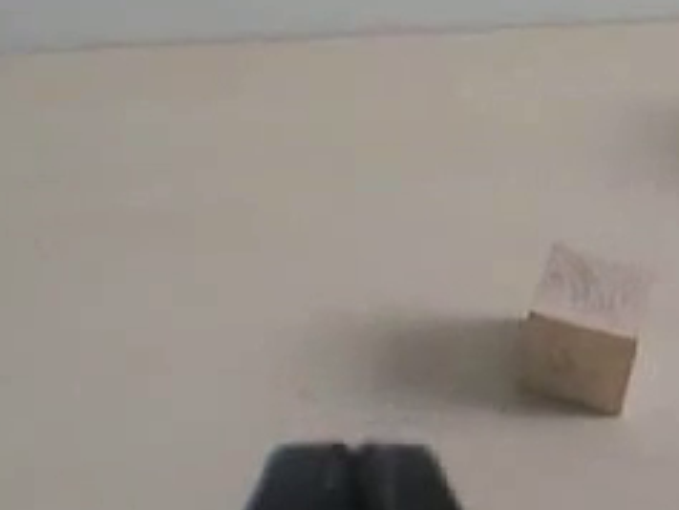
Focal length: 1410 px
[request] If you swept your gaze across the photo from one side edge to the other, which edge, right or left, should you start from to reach the medium-small pale cube near 580,330 as late as possible?
A: left
B: right
[reply] A
[request] Where would the medium-small pale cube near 580,330 land, top or bottom, once the image is given a quarter-turn clockwise?
A: bottom
B: top
[reply] A
